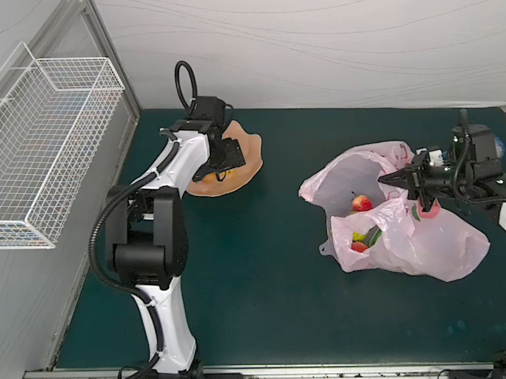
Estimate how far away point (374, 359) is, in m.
0.80
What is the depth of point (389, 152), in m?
0.87
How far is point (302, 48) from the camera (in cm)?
111.6
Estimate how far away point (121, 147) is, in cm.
119.7
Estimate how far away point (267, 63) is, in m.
1.14
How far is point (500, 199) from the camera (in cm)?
58.6
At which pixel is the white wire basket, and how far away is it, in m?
(15, 170), 0.701 m
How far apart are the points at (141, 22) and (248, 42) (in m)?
0.27
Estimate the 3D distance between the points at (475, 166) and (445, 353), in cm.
41.7
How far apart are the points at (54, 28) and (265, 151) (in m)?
0.55
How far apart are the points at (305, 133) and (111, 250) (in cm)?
62.7
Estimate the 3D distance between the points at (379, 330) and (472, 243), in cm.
26.5
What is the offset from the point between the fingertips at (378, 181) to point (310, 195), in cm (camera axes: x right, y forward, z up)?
-13.8, 7.3, -3.8
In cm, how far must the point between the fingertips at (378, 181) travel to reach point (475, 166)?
20.7
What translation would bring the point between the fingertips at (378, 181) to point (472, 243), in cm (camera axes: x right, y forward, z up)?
19.8, 2.2, -13.0
